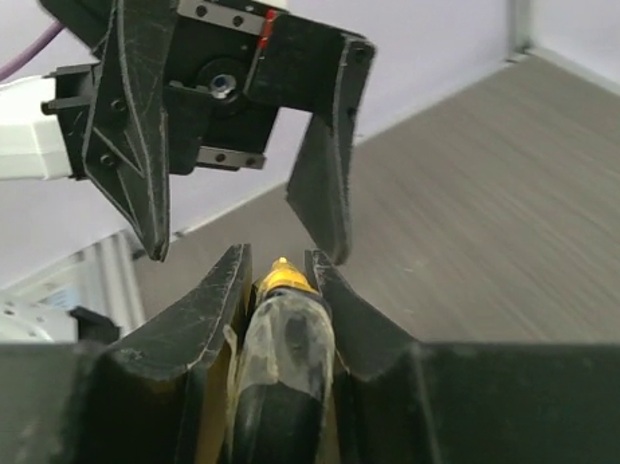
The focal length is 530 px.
<question>The spot at 212,366 is less than 4 cm from camera, true? (Y/N)</question>
<answer>N.</answer>
<question>From this vantage point, how far off is the spot at 173,239? Tell me briefly.</question>
<answer>78.9 cm.</answer>
<question>Could you estimate how far the spot at 91,118 is from the camera? Tell me briefly.</question>
<answer>24.4 cm from the camera.</answer>
<question>What's the 3D distance the spot at 211,314 to the spot at 491,291? Answer in a sentence.</question>
<answer>That's roughly 53.0 cm.</answer>
<question>Which is farther out, the spot at 211,314 or the spot at 334,256? Answer in a sentence.</question>
<answer>I think the spot at 334,256.</answer>
<question>Give me the depth of the spot at 553,8. Tell me briefly.</question>
<answer>Roughly 78.6 cm from the viewpoint.</answer>
<question>How far is the spot at 491,291 from where the picture was taken? Answer in a sentence.</question>
<answer>Its depth is about 57.7 cm.</answer>
